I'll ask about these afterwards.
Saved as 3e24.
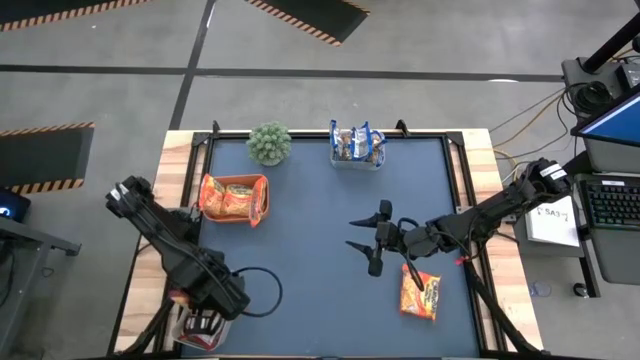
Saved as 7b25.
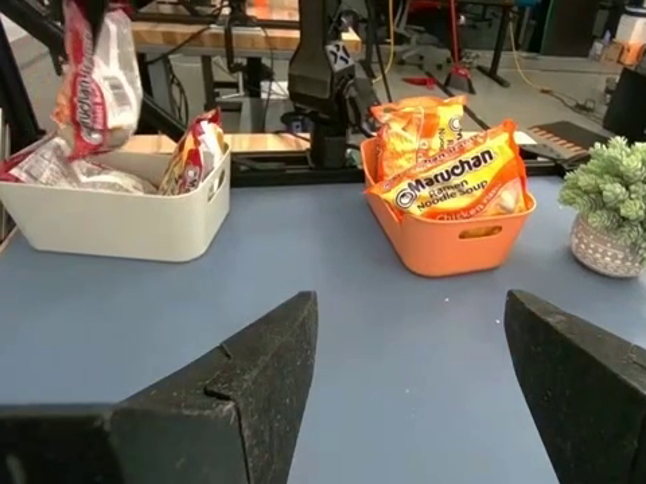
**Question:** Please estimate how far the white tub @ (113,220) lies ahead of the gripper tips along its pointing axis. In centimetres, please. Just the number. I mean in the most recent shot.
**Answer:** 28.8

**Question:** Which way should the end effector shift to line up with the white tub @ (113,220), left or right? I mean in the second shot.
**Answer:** left

